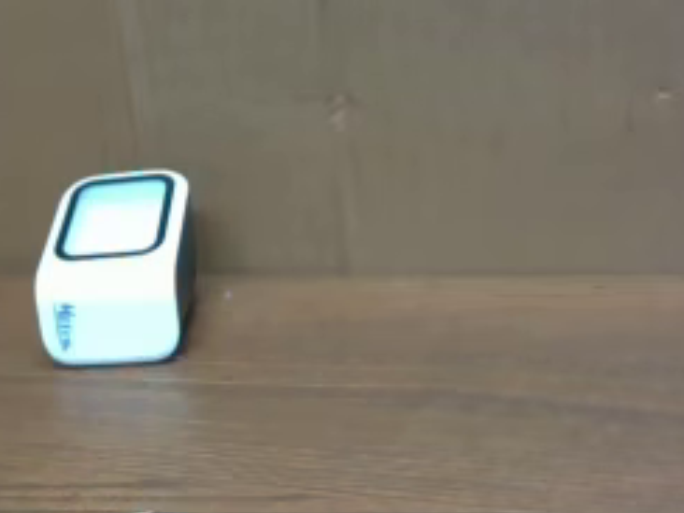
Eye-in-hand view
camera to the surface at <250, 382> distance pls 51.9 cm.
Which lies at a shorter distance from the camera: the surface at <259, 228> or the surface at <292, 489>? The surface at <292, 489>.
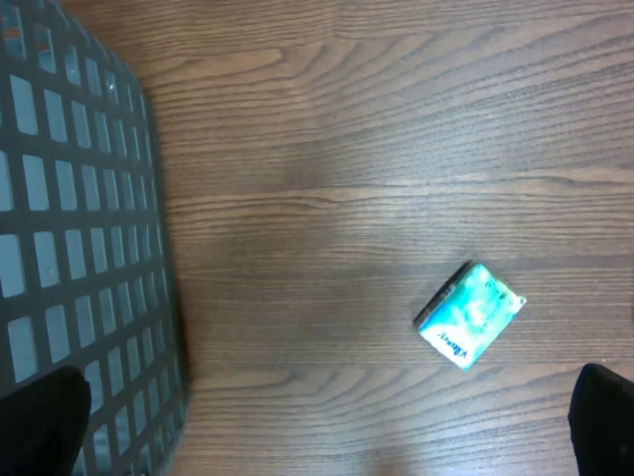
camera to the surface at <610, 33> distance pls 33.6 cm.
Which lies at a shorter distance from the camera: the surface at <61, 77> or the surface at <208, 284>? The surface at <61, 77>.
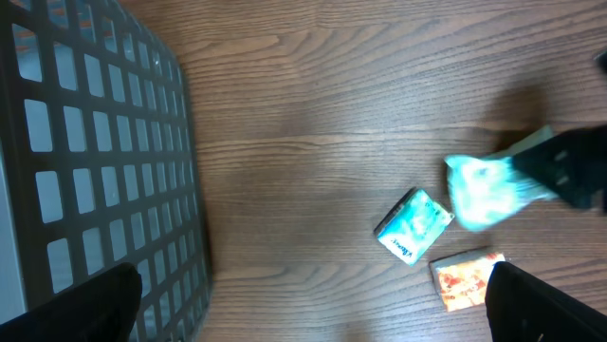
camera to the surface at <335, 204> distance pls 37.7 cm.
